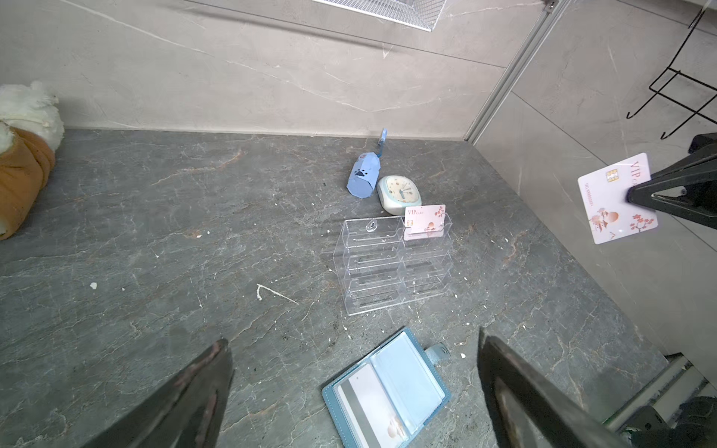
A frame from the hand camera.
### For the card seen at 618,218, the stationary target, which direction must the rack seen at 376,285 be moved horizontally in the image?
right

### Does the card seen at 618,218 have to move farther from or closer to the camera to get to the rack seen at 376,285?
farther

